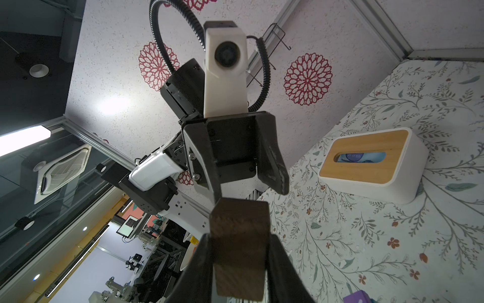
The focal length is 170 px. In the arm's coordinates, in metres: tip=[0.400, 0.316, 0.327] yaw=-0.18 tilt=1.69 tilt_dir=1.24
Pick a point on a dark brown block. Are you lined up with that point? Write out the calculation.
Dark brown block: at (239, 249)
Going straight down, the gripper lands: below the image
Error right in the image ≈ 0.007 m
Error up in the image ≈ -0.012 m (measured parallel to the ground, though from here the point appears above the landing spot)
Image right, in the arm's axes = (cos(yaw), sin(yaw)) = (cos(-0.18), sin(-0.18)) = (0.984, -0.179)
Image up, in the arm's axes = (-sin(yaw), cos(yaw)) = (0.179, 0.984)
Move = error right × image right + error up × image up = 0.007 × (0.984, -0.179) + (-0.012) × (0.179, 0.984) = (0.005, -0.013) m
New position = tip + move = (0.400, 0.316) + (0.005, -0.013) = (0.405, 0.303) m
Length of the move = √(0.005² + (-0.013)²) = 0.014 m
Lined up (within 0.02 m)? 0.014 < 0.02, so yes
